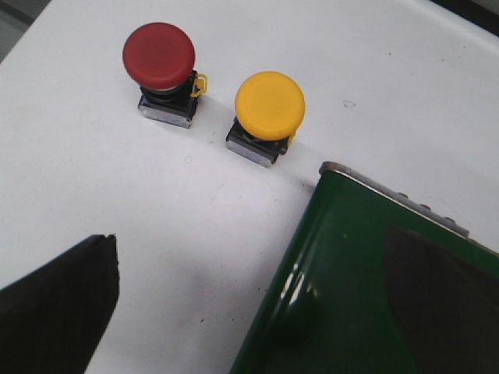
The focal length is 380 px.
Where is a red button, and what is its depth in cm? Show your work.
Pixel: (158, 50)
Edges: (122, 56), (194, 56)
Size in pixels = 194 - 122 = 72 px
Real size ≈ 3.7 cm
Distance from the camera = focal length × real size / size in pixels = 380 × 3.7 / 72 = 19.5 cm
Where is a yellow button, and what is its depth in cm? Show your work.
Pixel: (269, 97)
Edges: (235, 105), (304, 105)
Size in pixels = 304 - 235 = 69 px
Real size ≈ 3.7 cm
Distance from the camera = focal length × real size / size in pixels = 380 × 3.7 / 69 = 20.4 cm
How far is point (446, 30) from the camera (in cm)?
31.1
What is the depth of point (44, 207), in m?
0.252
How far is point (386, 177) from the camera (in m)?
0.277
